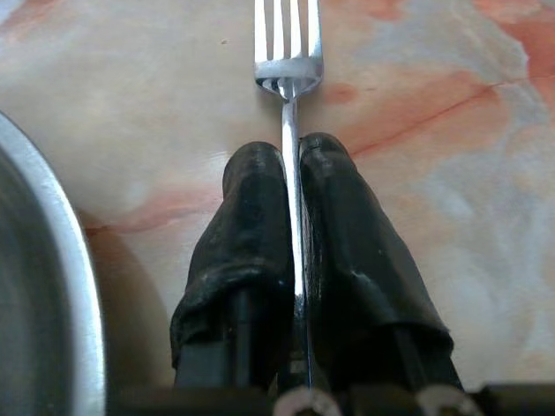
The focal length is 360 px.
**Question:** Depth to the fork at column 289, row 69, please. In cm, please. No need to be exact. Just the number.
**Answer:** 12

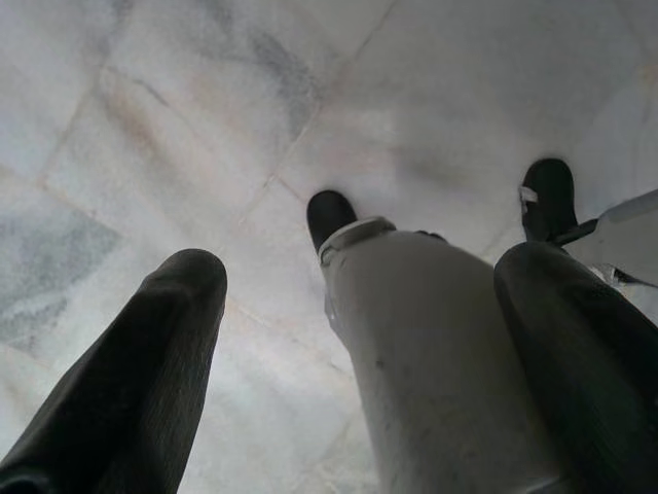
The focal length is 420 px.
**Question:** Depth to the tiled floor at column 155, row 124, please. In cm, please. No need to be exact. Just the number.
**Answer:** 54

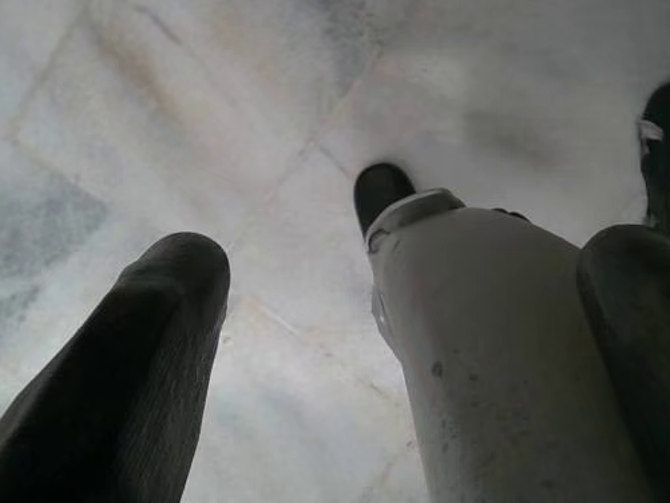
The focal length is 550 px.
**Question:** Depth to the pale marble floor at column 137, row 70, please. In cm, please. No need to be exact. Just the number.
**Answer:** 54

